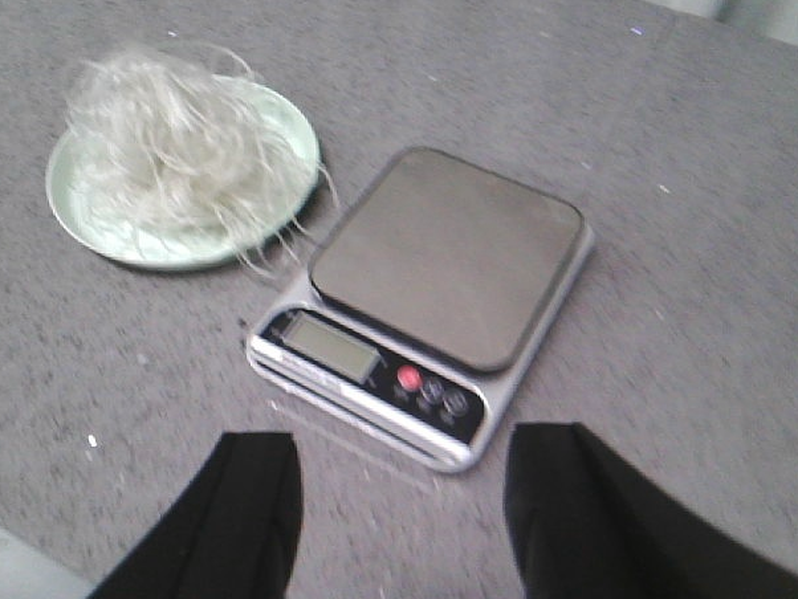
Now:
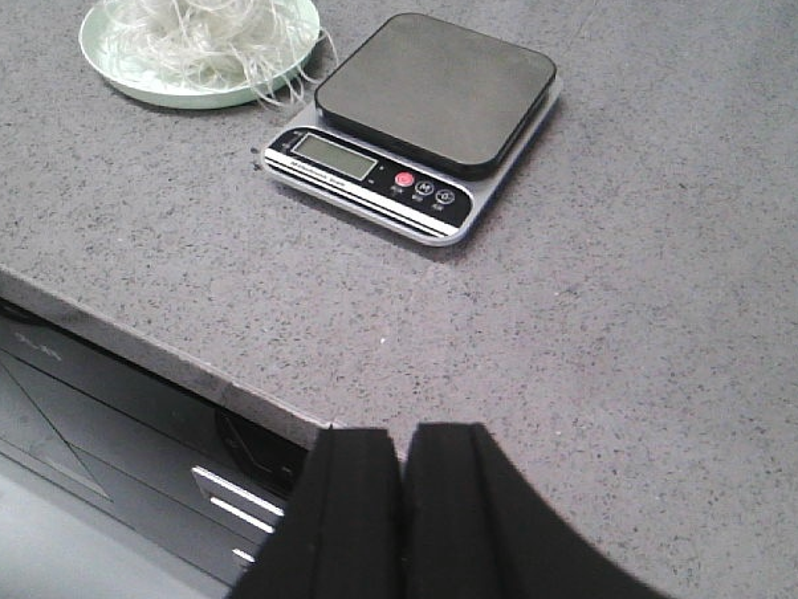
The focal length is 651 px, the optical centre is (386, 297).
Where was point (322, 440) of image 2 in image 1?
on the gripper
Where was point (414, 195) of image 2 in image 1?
[420, 402]
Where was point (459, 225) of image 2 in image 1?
[471, 442]
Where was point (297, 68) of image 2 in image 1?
[290, 217]
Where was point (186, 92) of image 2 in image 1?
[164, 254]
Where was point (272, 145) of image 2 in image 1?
[260, 331]
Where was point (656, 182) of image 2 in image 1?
[697, 357]
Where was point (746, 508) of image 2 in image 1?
out of view
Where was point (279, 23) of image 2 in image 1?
[270, 175]
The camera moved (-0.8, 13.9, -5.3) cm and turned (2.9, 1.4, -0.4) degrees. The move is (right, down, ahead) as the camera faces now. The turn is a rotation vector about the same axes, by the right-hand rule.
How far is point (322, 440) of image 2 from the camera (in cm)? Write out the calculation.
In image 1: it moves with the camera, so can't triangulate
Estimated depth ≈ 10.5 cm
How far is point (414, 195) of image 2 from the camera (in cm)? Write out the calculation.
In image 1: (420, 402)
Lens distortion: small
Corrected for the turn = (420, 402) rotated by (-2.9, -1.4, 0.4) degrees = (403, 436)
Parallax in y = 436 - 195 = 241 px
Pixels from centre = 436 - 297 = 139 px
Depth = (focal length * move down - pixels from centre * move ahead) / parallax = (651 * 13.9 - 139 * (-5.3)) / 241 = (9048.9 - (-736.7)) / 241 = 9785.6 / 241 = 40.6 cm
